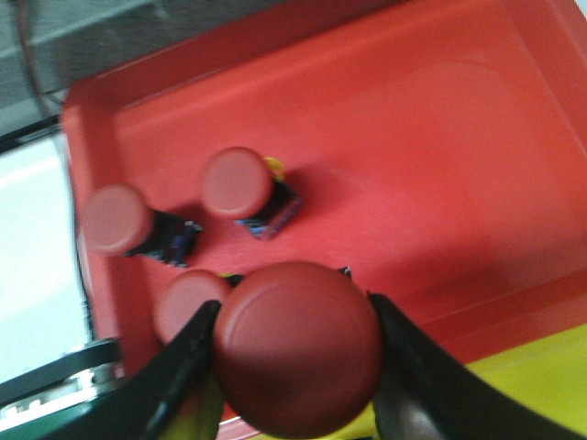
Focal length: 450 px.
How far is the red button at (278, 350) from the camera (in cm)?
8.9
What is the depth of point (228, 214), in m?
0.23
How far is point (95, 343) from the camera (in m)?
0.23
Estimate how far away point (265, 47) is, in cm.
32.1
